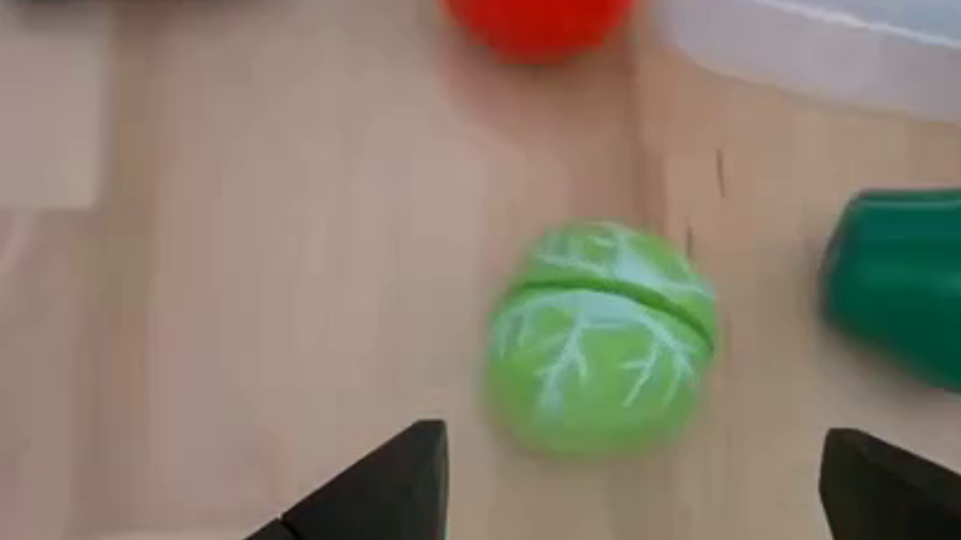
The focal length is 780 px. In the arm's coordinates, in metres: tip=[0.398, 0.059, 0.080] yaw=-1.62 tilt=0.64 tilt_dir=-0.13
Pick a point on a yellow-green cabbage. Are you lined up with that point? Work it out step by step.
Yellow-green cabbage: pixel (600, 338)
Where the gripper would land, going straight down: (582, 500)
Offset right in the picture ≈ 0.000 m
Offset up in the picture ≈ 0.028 m
Picture right, in the arm's axes = (cos(yaw), sin(yaw)) = (cos(-1.62), sin(-1.62)) = (-0.049, -0.999)
Picture up, in the arm's axes = (-sin(yaw), cos(yaw)) = (0.999, -0.049)
Move = offset right × picture right + offset up × picture up = 0.000 × (-0.049, -0.999) + 0.028 × (0.999, -0.049) = (0.028, -0.001) m
Goal = tip + move = (0.398, 0.059) + (0.028, -0.001) = (0.426, 0.058) m
Length of the move = √(0.028² + (-0.001)²) = 0.028 m
Lined up (within 0.02 m)? 0.028 ≥ 0.02, so no
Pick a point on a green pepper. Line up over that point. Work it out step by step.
Green pepper: pixel (955, 284)
Where the gripper would land, going straight down: (582, 500)
Offset right in the picture ≈ 0.078 m
Offset up in the picture ≈ 0.044 m
Picture right, in the arm's axes = (cos(yaw), sin(yaw)) = (cos(-1.62), sin(-1.62)) = (-0.049, -0.999)
Picture up, in the arm's axes = (-sin(yaw), cos(yaw)) = (0.999, -0.049)
Move = offset right × picture right + offset up × picture up = 0.078 × (-0.049, -0.999) + 0.044 × (0.999, -0.049) = (0.040, -0.080) m
Goal = tip + move = (0.398, 0.059) + (0.040, -0.080) = (0.438, -0.021) m
Length of the move = √(0.040² + (-0.080)²) = 0.089 m
Lined up before moving (within 0.02 m)? 0.089 ≥ 0.02, so no
